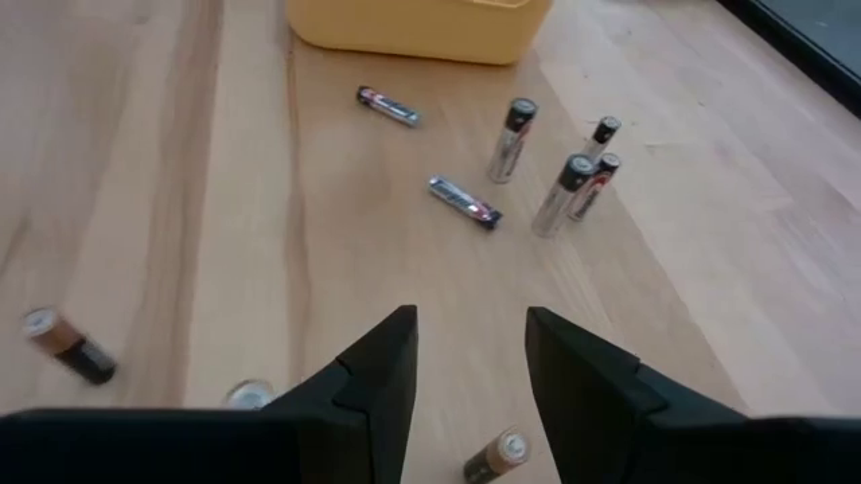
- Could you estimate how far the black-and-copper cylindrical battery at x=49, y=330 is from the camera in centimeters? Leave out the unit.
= 12.4
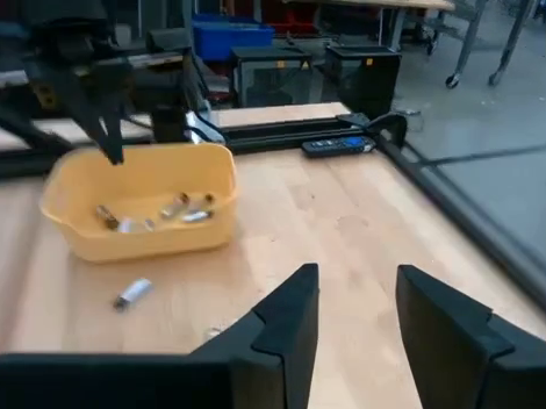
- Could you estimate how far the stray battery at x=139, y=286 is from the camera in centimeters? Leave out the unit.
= 40.8
